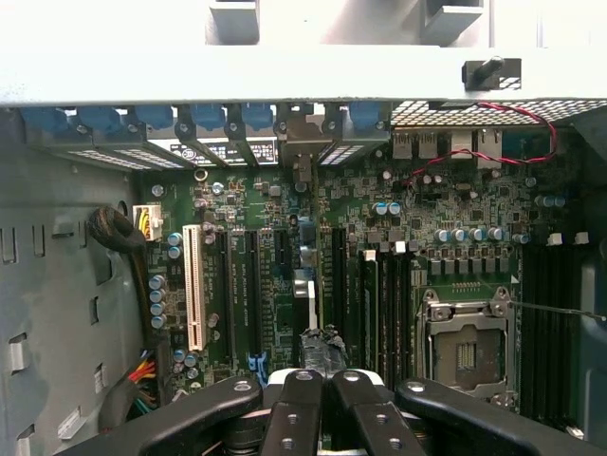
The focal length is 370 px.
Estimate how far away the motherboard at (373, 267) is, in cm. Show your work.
Physical size ≈ 27.5 cm
Edge pixels: (148, 261), (523, 271)
Apparent size = √((523 - 148)² + (271 - 261)²) = 375 px
Distance = focal length × physical size / apparent size = 370 × 27.5 / 375 = 27.1 cm
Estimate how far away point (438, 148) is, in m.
0.257
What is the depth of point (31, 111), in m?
0.138
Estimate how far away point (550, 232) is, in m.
0.276
